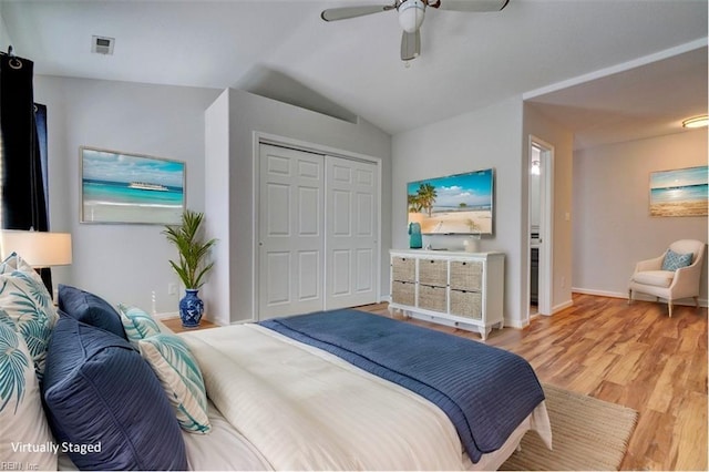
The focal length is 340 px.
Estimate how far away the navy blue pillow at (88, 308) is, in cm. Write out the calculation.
Edge pixels: (58, 285), (127, 338)
Physical span ≈ 30.4 cm
Apparent span = √((127 - 58)² + (338 - 285)²) = 87 px
Depth = focal length · physical span / apparent span = 340 · 30.4 / 87 = 118.8 cm
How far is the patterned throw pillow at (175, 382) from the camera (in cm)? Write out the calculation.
Edge pixels: (155, 334), (208, 432)
Physical span ≈ 30.1 cm
Apparent span = √((208 - 155)² + (432 - 334)²) = 111 px
Depth = focal length · physical span / apparent span = 340 · 30.1 / 111 = 92.2 cm
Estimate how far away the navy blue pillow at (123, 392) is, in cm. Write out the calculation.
Edge pixels: (81, 322), (81, 470)
Physical span ≈ 30.2 cm
Apparent span = 470 - 322 = 148 px
Depth = focal length · physical span / apparent span = 340 · 30.2 / 148 = 69.4 cm
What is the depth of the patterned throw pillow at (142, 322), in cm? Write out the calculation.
Edge pixels: (119, 304), (139, 341)
Physical span ≈ 14.1 cm
Apparent span = √((139 - 119)² + (341 - 304)²) = 42 px
Depth = focal length · physical span / apparent span = 340 · 14.1 / 42 = 114.1 cm
